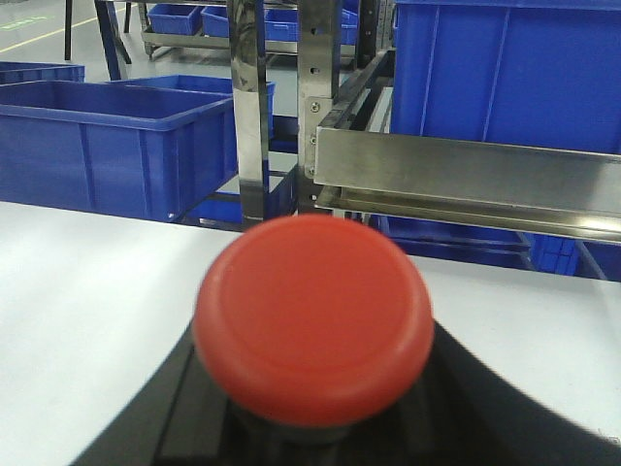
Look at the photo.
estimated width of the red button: 37 mm
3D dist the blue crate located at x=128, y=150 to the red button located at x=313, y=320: 728 mm
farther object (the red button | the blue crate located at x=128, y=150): the blue crate
